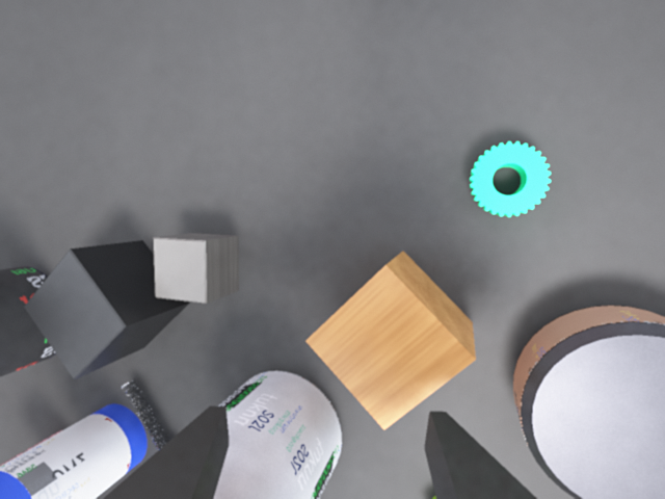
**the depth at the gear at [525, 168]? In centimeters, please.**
17.3 cm.

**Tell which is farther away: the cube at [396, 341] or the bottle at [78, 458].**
The bottle.

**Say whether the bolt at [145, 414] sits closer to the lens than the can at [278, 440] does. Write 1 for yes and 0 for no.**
0

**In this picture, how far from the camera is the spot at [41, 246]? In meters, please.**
0.297 m.

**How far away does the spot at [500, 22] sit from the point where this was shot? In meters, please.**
0.186 m.

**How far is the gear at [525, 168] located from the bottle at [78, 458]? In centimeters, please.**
29.8 cm.

